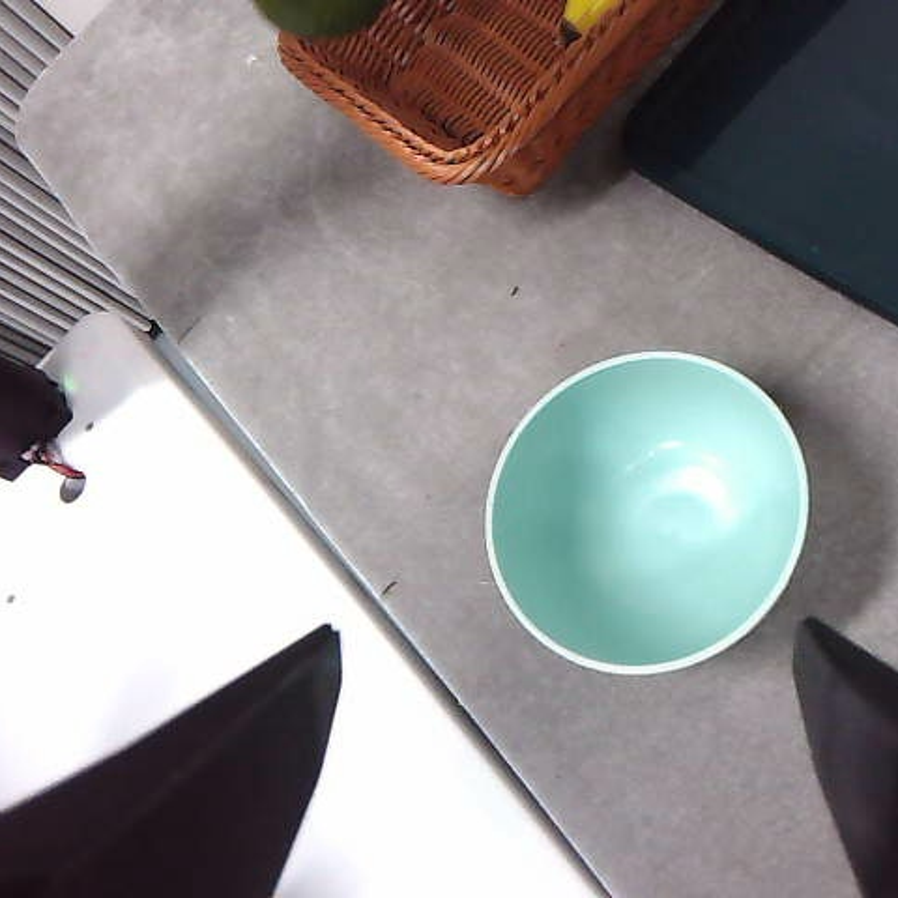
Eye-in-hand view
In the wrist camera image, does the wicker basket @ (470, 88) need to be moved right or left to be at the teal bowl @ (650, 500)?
right

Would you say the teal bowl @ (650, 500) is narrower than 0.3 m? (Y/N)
Y

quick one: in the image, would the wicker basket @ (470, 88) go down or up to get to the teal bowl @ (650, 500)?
down

